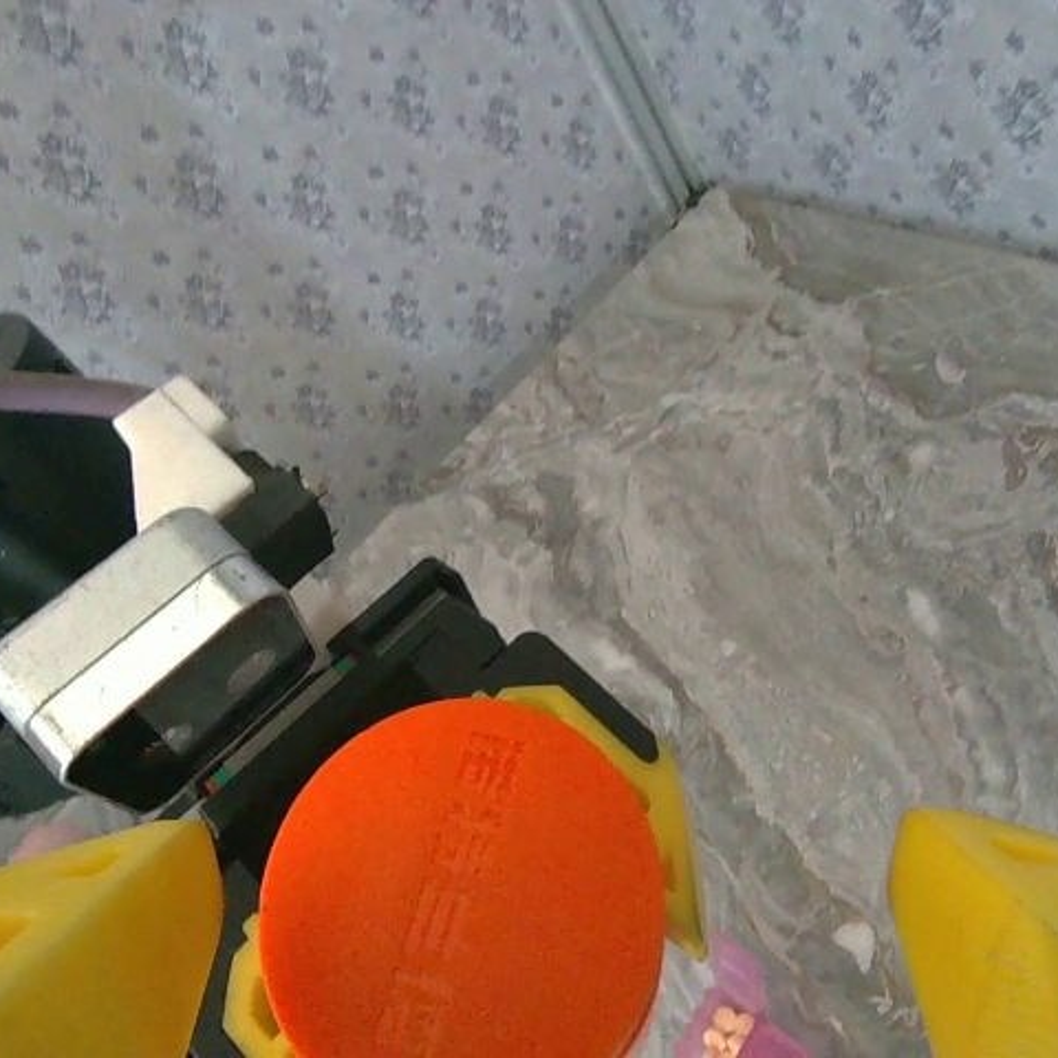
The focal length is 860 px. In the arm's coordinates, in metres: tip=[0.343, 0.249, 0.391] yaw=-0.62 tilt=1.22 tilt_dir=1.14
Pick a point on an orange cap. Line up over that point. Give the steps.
Orange cap: at (461, 904)
Going straight down, the gripper lands at: (610, 894)
Offset right in the picture ≈ -0.016 m
Offset up in the picture ≈ 0.000 m
Picture right, in the arm's axes = (cos(yaw), sin(yaw)) = (cos(-0.62), sin(-0.62)) = (0.814, -0.581)
Picture up, in the arm's axes = (-sin(yaw), cos(yaw)) = (0.581, 0.814)
Move = offset right * picture right + offset up * picture up = -0.016 * (0.814, -0.581) + 0.000 * (0.581, 0.814) = (-0.013, 0.009) m
New position = tip + move = (0.343, 0.249) + (-0.013, 0.009) = (0.330, 0.258) m
Length of the move = sqrt((-0.013)^2 + 0.009^2) = 0.016 m
Already lined up (within 0.02 m)? 0.016 < 0.02, so yes
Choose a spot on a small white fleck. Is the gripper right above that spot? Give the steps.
Small white fleck: at (854, 937)
Going straight down, the gripper lands at: (610, 894)
Offset right in the picture ≈ -0.033 m, after correcting for the viewing angle (in raw pixels, the point is right of the landing spot)
Offset up in the picture ≈ 0.091 m, after correcting for the viewing angle (in raw pixels, the point is below the landing spot)
Picture right, in the arm's axes = (cos(yaw), sin(yaw)) = (cos(-0.62), sin(-0.62)) = (0.814, -0.581)
Picture up, in the arm's axes = (-sin(yaw), cos(yaw)) = (0.581, 0.814)
Move = offset right * picture right + offset up * picture up = -0.033 * (0.814, -0.581) + 0.091 * (0.581, 0.814) = (0.026, 0.093) m
New position = tip + move = (0.343, 0.249) + (0.026, 0.093) = (0.369, 0.342) m
Length of the move = sqrt(0.026^2 + 0.093^2) = 0.097 m
Lined up (within 0.02 m)? 0.097 >= 0.02, so no
